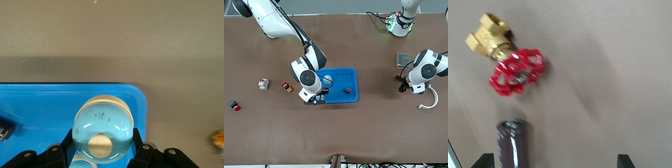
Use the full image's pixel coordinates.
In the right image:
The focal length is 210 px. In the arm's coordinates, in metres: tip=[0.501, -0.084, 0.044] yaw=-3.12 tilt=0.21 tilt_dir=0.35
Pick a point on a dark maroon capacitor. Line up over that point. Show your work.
Dark maroon capacitor: at (514, 154)
Where the gripper would land: (568, 140)
Error right in the picture: about -0.050 m
Error up in the picture: about -0.009 m
Picture right, in the arm's axes = (cos(yaw), sin(yaw)) = (cos(-3.12), sin(-3.12)) = (-1.000, -0.022)
Picture up, in the arm's axes = (-sin(yaw), cos(yaw)) = (0.022, -1.000)
Move = error right * picture right + error up * picture up = -0.050 * (-1.000, -0.022) + (-0.009) * (0.022, -1.000) = (0.050, 0.010) m
New position = tip + move = (0.501, -0.084) + (0.050, 0.010) = (0.551, -0.074) m
Length of the move = sqrt(0.050^2 + 0.010^2) = 0.051 m
Already lined up (within 0.02 m)? 0.051 >= 0.02, so no
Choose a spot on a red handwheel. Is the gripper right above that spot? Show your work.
Red handwheel: at (511, 65)
Where the gripper would land: (568, 140)
Error right in the picture: about -0.035 m
Error up in the picture: about 0.079 m
Picture right, in the arm's axes = (cos(yaw), sin(yaw)) = (cos(-3.12), sin(-3.12)) = (-1.000, -0.022)
Picture up, in the arm's axes = (-sin(yaw), cos(yaw)) = (0.022, -1.000)
Move = error right * picture right + error up * picture up = -0.035 * (-1.000, -0.022) + 0.079 * (0.022, -1.000) = (0.037, -0.078) m
New position = tip + move = (0.501, -0.084) + (0.037, -0.078) = (0.538, -0.162) m
Length of the move = sqrt(0.037^2 + (-0.078)^2) = 0.086 m
Lined up (within 0.02 m)? 0.086 >= 0.02, so no
